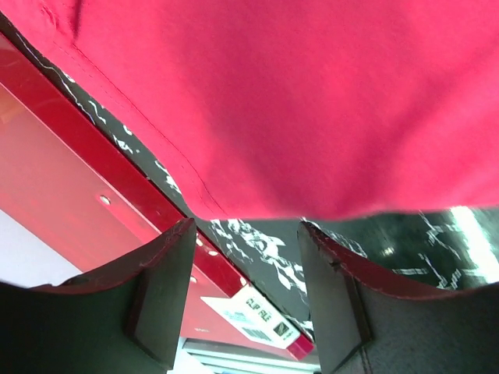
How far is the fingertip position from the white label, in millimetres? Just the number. 112
